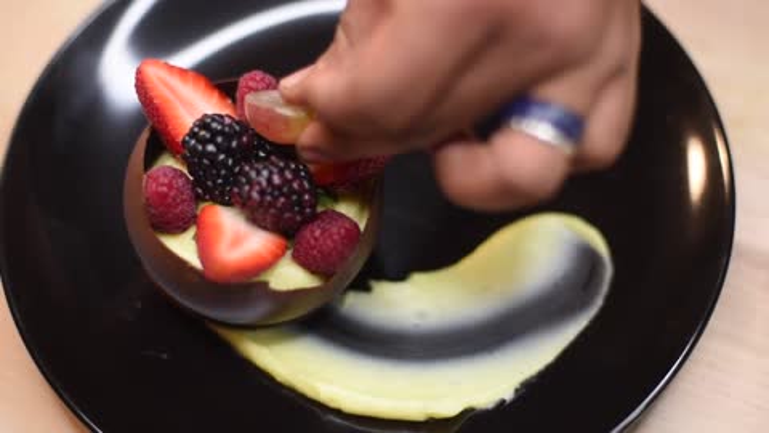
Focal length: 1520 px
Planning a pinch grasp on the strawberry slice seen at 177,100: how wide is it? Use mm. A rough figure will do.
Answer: 23 millimeters
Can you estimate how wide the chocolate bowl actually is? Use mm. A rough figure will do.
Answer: 71 millimeters
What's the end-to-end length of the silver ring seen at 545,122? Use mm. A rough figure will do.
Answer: 21 millimeters
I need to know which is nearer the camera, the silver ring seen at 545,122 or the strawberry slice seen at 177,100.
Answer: the silver ring
